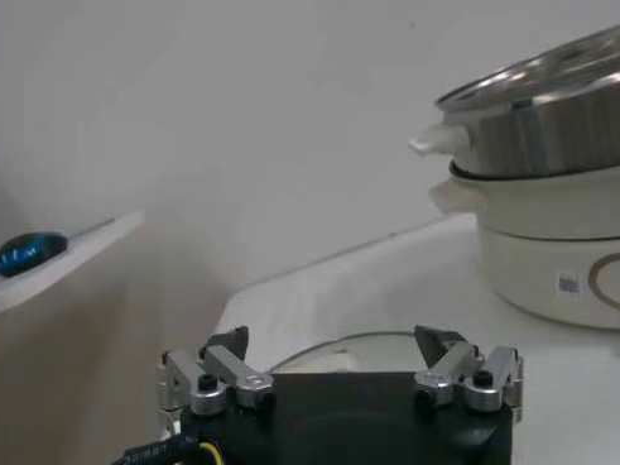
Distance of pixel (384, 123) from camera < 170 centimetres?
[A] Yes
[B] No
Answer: [A] Yes
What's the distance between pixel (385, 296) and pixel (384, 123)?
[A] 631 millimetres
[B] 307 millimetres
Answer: [B] 307 millimetres
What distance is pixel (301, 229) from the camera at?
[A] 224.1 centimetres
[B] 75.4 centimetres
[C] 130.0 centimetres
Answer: [B] 75.4 centimetres
